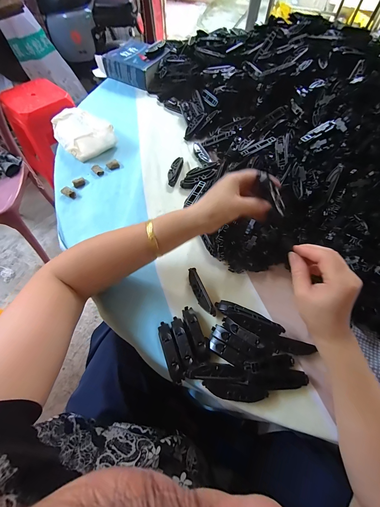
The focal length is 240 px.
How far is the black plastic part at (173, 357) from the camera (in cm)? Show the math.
Endpoints: (162, 322), (179, 384)
Real span ≈ 8.7 cm
Span in the image = √((179 − 162)² + (384 − 322)²) = 64 px
Depth = focal length × real span ÷ span in the image = 240 × 8.7 ÷ 64 = 32.6 cm
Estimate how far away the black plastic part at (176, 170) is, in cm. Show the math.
Endpoints: (180, 157), (169, 186)
Real span ≈ 6.5 cm
Span in the image = √((180 − 169)² + (186 − 157)²) = 31 px
Depth = focal length × real span ÷ span in the image = 240 × 6.5 ÷ 31 = 50.3 cm
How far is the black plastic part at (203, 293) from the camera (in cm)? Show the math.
Endpoints: (189, 268), (214, 316)
Real span ≈ 8.3 cm
Span in the image = √((214 − 189)² + (316 − 268)²) = 54 px
Depth = focal length × real span ÷ span in the image = 240 × 8.3 ÷ 54 = 36.9 cm
